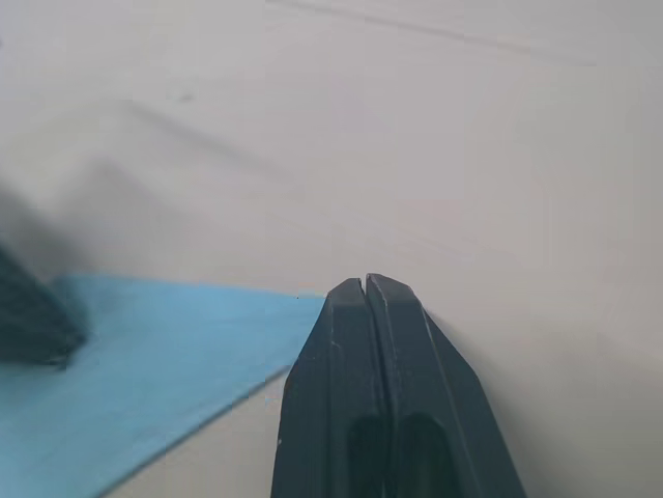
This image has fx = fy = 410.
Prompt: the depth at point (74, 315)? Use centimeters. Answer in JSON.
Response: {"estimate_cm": 11}

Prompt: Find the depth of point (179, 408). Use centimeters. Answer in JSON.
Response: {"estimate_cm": 9}

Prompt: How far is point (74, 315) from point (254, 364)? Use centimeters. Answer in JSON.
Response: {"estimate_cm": 6}

